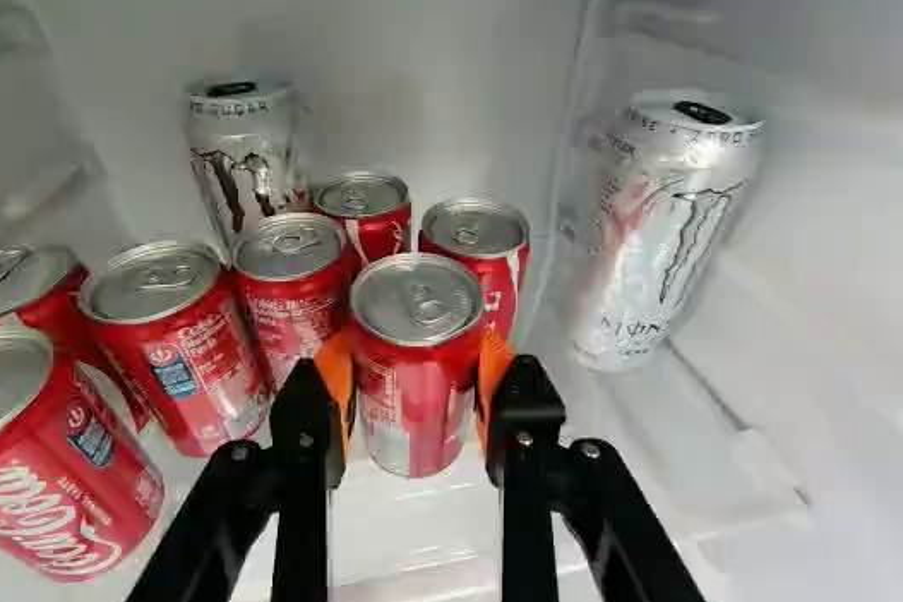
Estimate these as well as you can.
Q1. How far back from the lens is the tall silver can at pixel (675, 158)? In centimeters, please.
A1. 17 centimeters

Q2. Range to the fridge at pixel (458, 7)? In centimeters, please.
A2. 29 centimeters

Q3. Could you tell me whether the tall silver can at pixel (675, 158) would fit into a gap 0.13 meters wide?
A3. yep

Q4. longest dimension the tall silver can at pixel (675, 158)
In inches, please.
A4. 6 inches

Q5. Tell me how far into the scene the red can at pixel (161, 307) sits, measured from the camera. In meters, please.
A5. 0.16 meters

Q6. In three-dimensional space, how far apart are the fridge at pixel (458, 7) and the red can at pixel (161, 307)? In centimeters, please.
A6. 27 centimeters

